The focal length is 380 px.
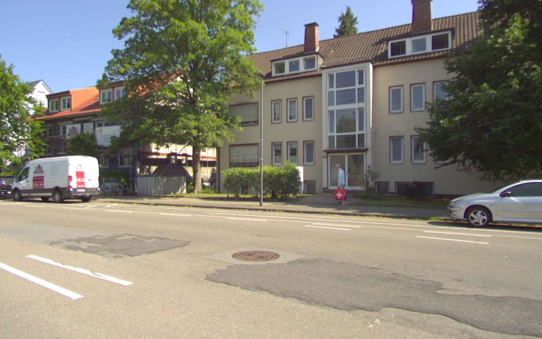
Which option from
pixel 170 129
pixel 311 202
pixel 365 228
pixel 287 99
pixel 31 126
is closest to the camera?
pixel 365 228

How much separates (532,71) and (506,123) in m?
2.45

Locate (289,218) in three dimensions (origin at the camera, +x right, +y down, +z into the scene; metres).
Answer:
(0.60, 1.62, 13.14)

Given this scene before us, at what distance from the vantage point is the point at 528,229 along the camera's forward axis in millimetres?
11096

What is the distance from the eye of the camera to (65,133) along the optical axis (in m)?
38.0

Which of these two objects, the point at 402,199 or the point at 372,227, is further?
the point at 402,199

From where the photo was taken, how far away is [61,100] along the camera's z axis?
35963 mm

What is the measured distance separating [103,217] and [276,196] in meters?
9.09

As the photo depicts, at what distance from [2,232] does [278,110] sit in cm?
1933

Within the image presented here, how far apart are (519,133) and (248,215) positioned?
10.0m

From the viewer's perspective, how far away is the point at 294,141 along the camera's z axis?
2526 centimetres

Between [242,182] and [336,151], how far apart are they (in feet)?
20.4

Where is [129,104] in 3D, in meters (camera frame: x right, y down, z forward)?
(-9.42, -4.21, 24.29)

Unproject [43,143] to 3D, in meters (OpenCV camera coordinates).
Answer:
(-23.31, -2.59, 36.56)

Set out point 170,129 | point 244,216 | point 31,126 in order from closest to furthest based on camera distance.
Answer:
1. point 244,216
2. point 170,129
3. point 31,126

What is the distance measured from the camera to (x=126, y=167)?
31.9 m

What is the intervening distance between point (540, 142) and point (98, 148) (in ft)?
88.5

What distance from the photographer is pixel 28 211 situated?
48.6 ft

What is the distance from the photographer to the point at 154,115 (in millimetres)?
27626

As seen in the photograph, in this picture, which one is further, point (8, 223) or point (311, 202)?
point (311, 202)

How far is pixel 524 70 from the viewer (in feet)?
49.0

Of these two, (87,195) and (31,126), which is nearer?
(87,195)

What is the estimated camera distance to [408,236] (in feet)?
29.7
